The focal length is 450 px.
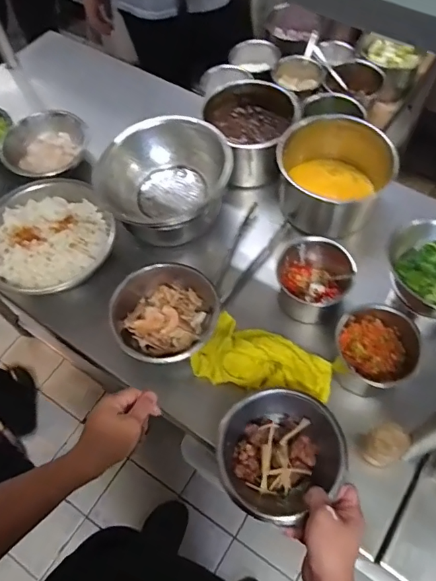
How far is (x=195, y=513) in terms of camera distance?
1.36m

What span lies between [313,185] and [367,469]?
521mm

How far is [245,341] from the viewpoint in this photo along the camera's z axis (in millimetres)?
686

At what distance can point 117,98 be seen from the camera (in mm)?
1132

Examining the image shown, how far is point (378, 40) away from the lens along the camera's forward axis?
3.657ft

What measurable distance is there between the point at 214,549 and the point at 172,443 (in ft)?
1.08

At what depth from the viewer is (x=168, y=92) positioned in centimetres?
111.7

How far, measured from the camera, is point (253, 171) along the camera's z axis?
2.875 ft

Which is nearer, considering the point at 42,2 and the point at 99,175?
the point at 99,175

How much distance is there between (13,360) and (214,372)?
1246 millimetres

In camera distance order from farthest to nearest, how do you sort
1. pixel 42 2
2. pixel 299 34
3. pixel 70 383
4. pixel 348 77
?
pixel 42 2 → pixel 70 383 → pixel 299 34 → pixel 348 77

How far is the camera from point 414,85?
109.1cm

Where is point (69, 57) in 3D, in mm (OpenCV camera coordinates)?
(-366, -575, 1121)

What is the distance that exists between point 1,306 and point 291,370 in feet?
3.64

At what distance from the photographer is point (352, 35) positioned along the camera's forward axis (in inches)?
44.29

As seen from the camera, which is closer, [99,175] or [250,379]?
[250,379]

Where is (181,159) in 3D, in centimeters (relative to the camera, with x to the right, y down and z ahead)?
(-6.8, -24.2, 84.0)

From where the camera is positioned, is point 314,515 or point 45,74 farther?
point 45,74

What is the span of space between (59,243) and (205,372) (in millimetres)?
327

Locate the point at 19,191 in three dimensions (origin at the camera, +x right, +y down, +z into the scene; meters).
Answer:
(-0.354, -0.175, 0.808)

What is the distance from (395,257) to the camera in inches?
26.10

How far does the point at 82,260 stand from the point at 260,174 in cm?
37.5

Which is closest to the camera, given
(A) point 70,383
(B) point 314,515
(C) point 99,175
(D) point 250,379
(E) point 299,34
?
(B) point 314,515
